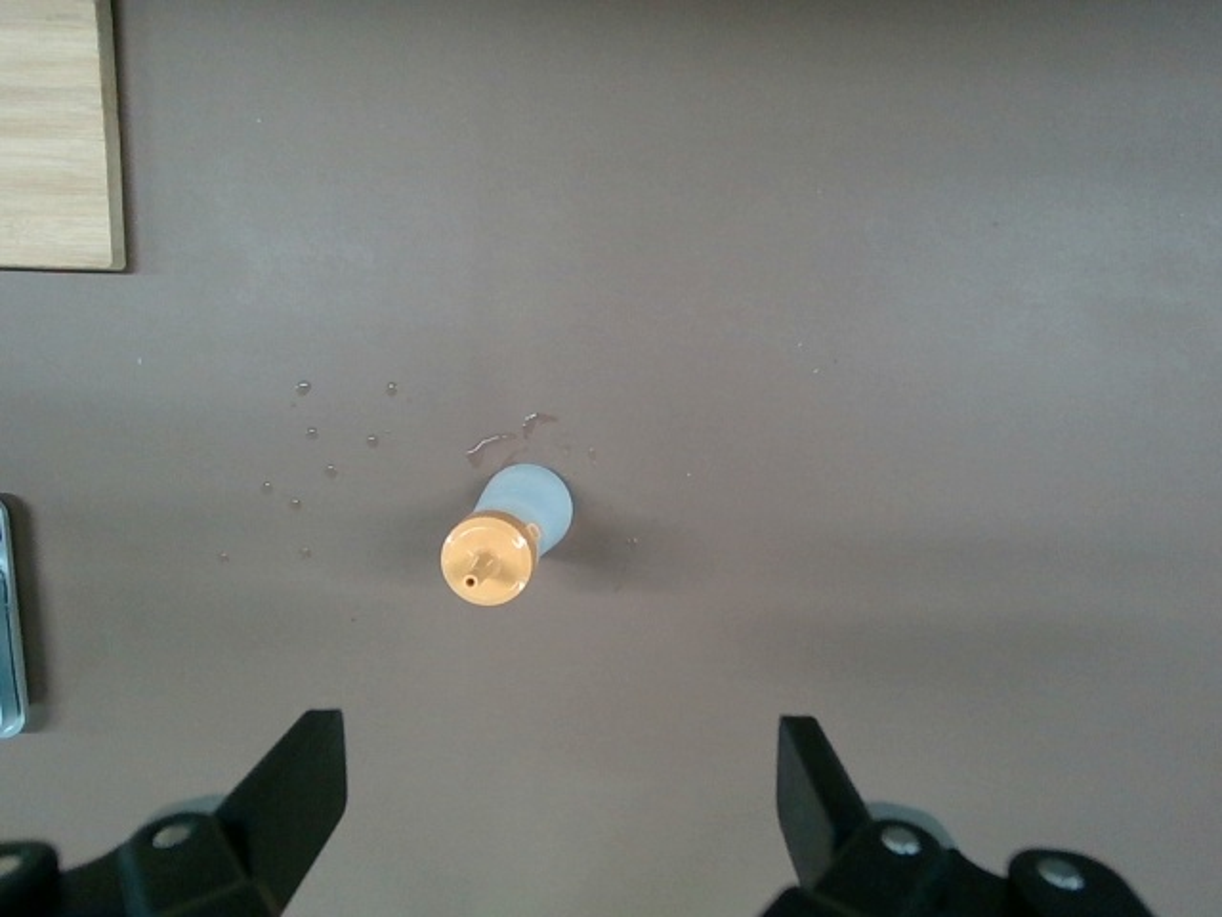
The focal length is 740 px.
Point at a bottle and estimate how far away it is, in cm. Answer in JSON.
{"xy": [520, 520], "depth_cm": 44.3}
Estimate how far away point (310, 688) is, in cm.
60.9
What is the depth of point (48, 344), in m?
0.578
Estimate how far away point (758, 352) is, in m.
0.561
